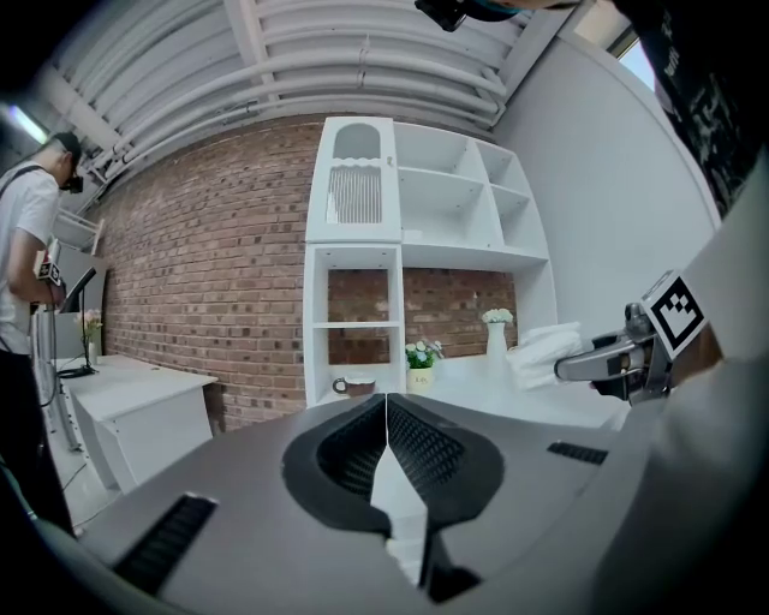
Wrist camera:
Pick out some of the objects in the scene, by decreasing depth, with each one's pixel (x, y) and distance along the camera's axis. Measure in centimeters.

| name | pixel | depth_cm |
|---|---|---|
| white vase | [496, 347] | 69.5 |
| white vase | [419, 381] | 63.1 |
| white shelf cabinet | [389, 195] | 54.9 |
| brown mug | [350, 386] | 51.4 |

